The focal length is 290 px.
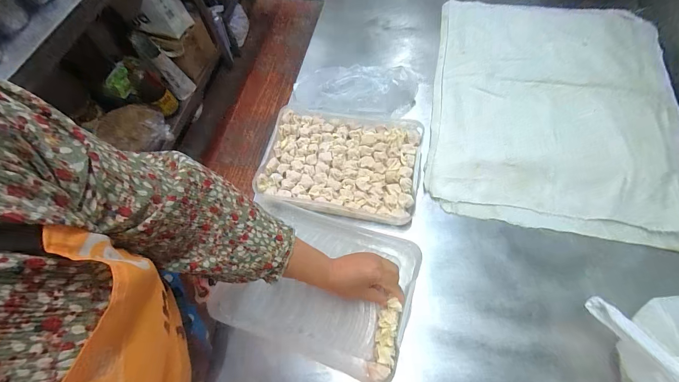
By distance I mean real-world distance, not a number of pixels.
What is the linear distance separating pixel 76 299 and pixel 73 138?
0.370 feet

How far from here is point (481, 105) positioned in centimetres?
59.0

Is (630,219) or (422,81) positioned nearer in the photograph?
(630,219)

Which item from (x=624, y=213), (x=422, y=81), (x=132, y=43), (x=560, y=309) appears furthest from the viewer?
(x=132, y=43)

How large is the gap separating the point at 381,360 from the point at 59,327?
1.214ft

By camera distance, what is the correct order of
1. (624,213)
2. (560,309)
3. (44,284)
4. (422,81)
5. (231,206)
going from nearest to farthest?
(44,284), (231,206), (560,309), (624,213), (422,81)

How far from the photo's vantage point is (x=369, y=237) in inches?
20.35

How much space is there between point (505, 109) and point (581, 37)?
11.71 inches

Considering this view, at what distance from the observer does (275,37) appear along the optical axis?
1.859 meters

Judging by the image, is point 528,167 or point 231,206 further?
point 528,167

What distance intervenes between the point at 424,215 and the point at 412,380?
0.857 ft

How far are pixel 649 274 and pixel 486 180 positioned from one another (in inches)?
10.72

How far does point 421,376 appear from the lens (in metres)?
0.430

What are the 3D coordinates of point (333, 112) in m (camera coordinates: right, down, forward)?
(-0.013, -0.171, 0.627)

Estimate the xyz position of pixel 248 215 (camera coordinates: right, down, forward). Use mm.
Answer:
(-110, 30, 350)

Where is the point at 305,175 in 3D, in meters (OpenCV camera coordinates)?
(-0.067, -0.031, 0.564)

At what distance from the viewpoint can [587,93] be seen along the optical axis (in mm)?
575

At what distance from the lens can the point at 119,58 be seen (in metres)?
1.208

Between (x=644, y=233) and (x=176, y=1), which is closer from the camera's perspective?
(x=644, y=233)

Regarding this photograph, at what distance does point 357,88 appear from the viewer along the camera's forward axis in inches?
24.38

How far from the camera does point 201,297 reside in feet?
1.530

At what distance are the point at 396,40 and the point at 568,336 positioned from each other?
0.706 m

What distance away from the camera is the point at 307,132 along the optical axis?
0.603 metres
